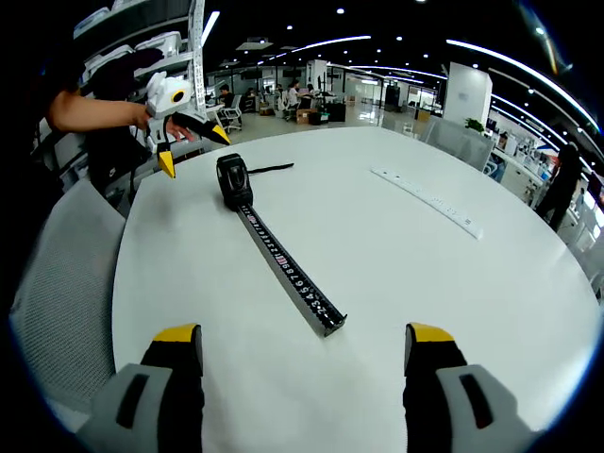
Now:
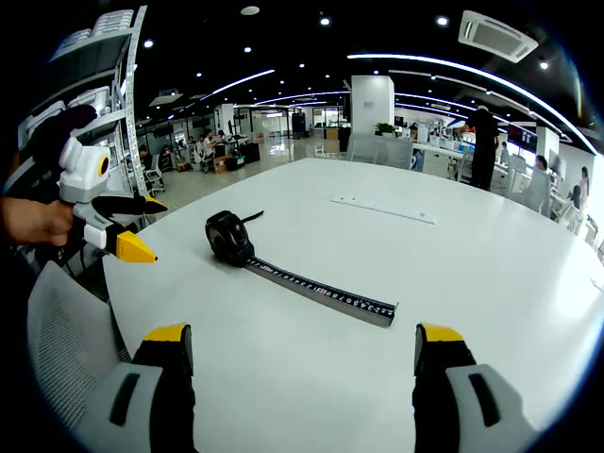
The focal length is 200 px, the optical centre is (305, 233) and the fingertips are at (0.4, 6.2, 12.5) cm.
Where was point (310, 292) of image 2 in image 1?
[271, 256]
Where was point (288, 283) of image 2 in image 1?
[259, 240]
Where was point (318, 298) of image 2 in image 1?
[274, 267]
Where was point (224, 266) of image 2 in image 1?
[222, 206]
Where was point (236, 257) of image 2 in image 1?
[231, 199]
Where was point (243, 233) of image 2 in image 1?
[239, 177]
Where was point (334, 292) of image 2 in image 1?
[292, 266]
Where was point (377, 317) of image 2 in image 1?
[315, 318]
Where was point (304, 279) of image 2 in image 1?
[275, 241]
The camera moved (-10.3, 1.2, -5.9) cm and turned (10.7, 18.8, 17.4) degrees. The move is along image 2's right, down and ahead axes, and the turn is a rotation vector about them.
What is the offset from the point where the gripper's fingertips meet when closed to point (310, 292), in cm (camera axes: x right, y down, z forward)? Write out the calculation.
Match in image 1: (271, 256)
Lens distortion: small
Without the rotation = (271, 256) rotated by (-10.7, -18.8, -17.4) degrees = (211, 322)
Shift in x = 211 - 310 = -99 px
Pixels from centre = 211 - 305 = -94 px
Depth = (focal length * move right - pixels from centre * move ahead) / shift = (200 * (-10.3) - (-94) * (-5.9)) / (-99) = (-2060 - 554.6) / (-99) = -2614.6 / (-99) = 26.4 cm
Right of the camera ≈ 0.6 cm
Down from the camera ≈ 8.0 cm
Offset = (right, down, depth) - fingertips = (0.6, 8.0, 26.4) - (0.4, 6.2, 12.5) = (0.2, 1.8, 13.9) cm
Between the fingers? no
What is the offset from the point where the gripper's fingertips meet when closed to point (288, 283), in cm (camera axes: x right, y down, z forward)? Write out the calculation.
Match in image 1: (259, 240)
Lens distortion: small
Without the rotation = (259, 240) rotated by (-10.7, -18.8, -17.4) degrees = (191, 309)
Shift in x = 191 - 288 = -97 px
Pixels from centre = 191 - 305 = -114 px
Depth = (focal length * move right - pixels from centre * move ahead) / shift = (200 * (-10.3) - (-114) * (-5.9)) / (-97) = (-2060 - 672.6) / (-97) = -2732.6 / (-97) = 28.2 cm
Right of the camera ≈ -2.5 cm
Down from the camera ≈ 7.2 cm
Offset = (right, down, depth) - fingertips = (-2.5, 7.2, 28.2) - (0.4, 6.2, 12.5) = (-2.9, 1.0, 15.7) cm
Between the fingers? no
